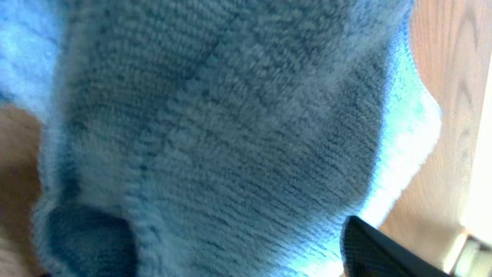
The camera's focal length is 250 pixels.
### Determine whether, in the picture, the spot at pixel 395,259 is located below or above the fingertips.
below

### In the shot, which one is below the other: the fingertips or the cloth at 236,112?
the fingertips

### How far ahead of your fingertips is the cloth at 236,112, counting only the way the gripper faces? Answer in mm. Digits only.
8

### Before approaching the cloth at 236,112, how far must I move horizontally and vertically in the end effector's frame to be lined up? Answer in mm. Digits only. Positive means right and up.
(-3, 43)

